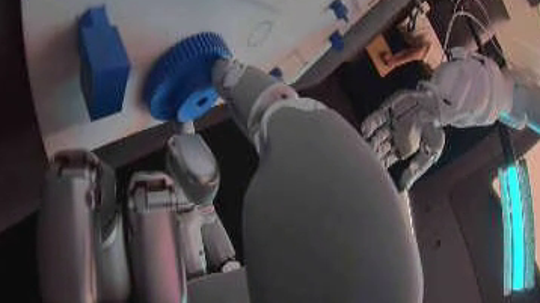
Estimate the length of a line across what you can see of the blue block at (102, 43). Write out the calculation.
Real size ≈ 3.3 cm
Edges: (100, 6), (108, 114)
Size in pixels = √((108 - 100)² + (114 - 6)²) = 108 px
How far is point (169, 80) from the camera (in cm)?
10.7
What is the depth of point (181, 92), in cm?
11.7
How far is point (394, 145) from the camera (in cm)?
29.2
